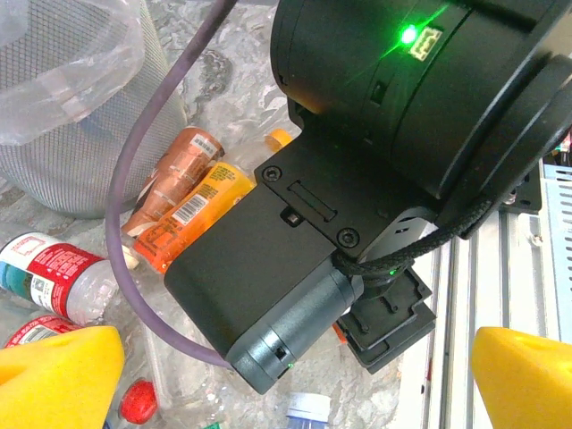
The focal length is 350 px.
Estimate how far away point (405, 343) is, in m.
0.230
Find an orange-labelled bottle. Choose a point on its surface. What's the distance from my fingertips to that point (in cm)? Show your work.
Where the fingertips would meet: at (295, 346), depth ≈ 9.3 cm
Orange-labelled bottle: at (229, 180), depth ≈ 34.8 cm
Forward = object depth - fingertip depth = 34.8 - 9.3 = 25.5 cm
Right of the fingertips ≈ -6.2 cm
Down from the fingertips ≈ -6.9 cm
Total distance = √(forward² + right² + down²) = √(25.5² + (-6.2)² + (-6.9)²) = 27.1 cm
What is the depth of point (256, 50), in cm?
54.4
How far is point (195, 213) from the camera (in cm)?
33.3
